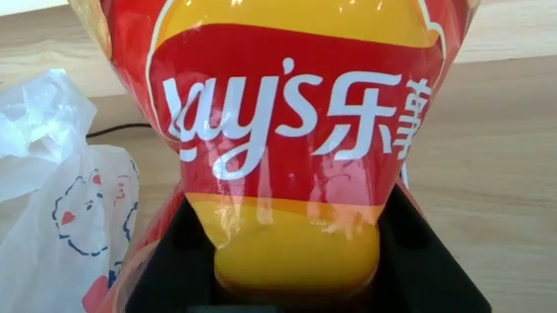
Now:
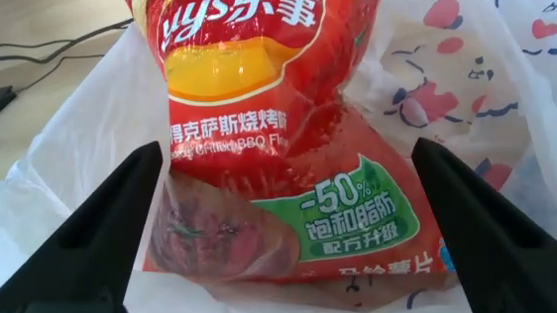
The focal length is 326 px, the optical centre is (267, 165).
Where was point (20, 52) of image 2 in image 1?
out of view
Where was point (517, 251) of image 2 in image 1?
on the gripper
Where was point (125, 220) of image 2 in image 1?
on the gripper
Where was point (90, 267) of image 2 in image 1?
on the gripper
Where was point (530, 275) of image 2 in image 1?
on the gripper
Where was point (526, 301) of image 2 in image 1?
on the gripper
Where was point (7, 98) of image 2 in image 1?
out of view
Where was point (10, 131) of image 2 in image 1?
out of view
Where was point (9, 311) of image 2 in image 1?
on the gripper
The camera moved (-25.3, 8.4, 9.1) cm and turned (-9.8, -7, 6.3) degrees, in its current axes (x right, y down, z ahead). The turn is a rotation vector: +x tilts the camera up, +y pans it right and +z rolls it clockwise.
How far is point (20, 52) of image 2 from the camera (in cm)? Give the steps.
Same point in image 1: out of view, so can't triangulate
Depth ≈ 62.2 cm
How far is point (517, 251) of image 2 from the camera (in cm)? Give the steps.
Same point in image 1: it moves with the camera, so can't triangulate
Depth ≈ 7.4 cm
